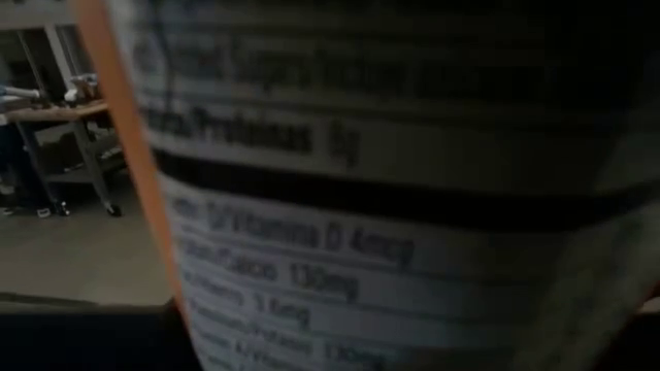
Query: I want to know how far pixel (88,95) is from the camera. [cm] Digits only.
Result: 337.1
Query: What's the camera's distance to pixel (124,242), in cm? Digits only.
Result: 282.6
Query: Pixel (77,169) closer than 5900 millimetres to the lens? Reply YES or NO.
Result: YES.
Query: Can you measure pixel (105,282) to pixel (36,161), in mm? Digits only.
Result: 1666
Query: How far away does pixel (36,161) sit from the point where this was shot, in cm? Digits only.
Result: 308.4
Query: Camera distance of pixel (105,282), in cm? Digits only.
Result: 232.8
